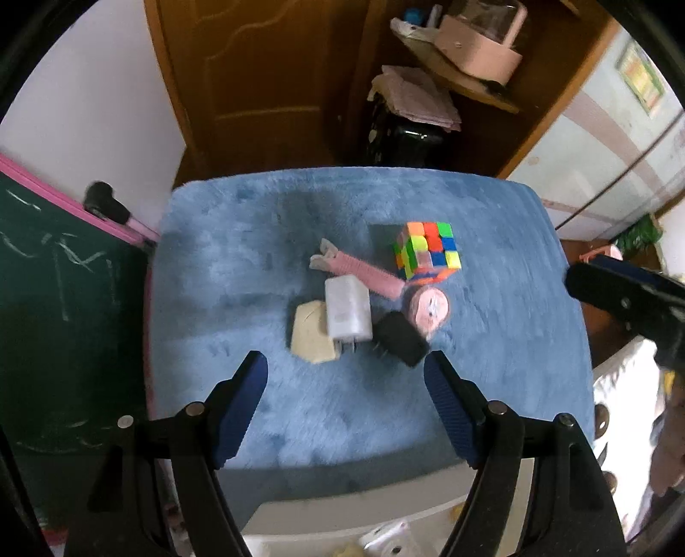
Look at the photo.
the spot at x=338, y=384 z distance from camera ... 254 mm
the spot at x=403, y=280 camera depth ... 293 mm
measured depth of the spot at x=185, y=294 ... 261 mm
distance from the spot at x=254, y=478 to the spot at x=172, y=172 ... 1234 mm
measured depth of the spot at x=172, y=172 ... 936 mm
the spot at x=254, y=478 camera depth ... 209 mm
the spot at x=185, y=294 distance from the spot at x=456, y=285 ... 322 mm
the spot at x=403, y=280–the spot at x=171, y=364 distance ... 277 mm
